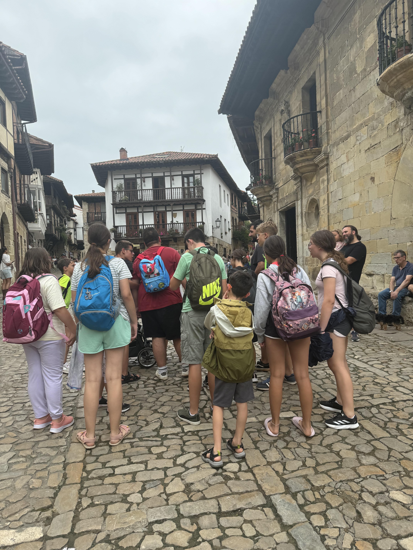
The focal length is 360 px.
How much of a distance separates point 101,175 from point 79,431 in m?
35.8

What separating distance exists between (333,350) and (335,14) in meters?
9.67

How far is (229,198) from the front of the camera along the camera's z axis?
43438mm

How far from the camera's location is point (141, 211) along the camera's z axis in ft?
113

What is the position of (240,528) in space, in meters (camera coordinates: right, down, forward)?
(0.20, 1.46, 2.08)

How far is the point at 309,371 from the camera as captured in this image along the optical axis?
15.8 feet

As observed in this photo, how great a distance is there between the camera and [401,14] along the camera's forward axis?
22.1 ft

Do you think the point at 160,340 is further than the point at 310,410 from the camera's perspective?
Yes

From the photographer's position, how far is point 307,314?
278cm

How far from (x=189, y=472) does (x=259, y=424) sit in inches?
37.3

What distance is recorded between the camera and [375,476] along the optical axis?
2488 millimetres

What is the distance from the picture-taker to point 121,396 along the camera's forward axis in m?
3.08

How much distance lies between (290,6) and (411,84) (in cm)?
524

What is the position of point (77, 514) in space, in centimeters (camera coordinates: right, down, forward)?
(-80, 149, 224)

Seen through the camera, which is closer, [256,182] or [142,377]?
[142,377]

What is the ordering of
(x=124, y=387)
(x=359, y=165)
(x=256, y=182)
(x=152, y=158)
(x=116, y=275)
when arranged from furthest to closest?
(x=152, y=158) → (x=256, y=182) → (x=359, y=165) → (x=124, y=387) → (x=116, y=275)

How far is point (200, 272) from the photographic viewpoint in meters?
3.46

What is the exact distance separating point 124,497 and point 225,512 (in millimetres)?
678

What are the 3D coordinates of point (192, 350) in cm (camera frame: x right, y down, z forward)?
(-14, 72, 344)

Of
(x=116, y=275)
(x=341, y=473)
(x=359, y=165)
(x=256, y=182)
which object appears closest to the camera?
(x=341, y=473)

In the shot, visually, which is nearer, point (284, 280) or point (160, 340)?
point (284, 280)

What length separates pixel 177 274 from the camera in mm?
3699

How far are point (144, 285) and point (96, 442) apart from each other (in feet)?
6.16
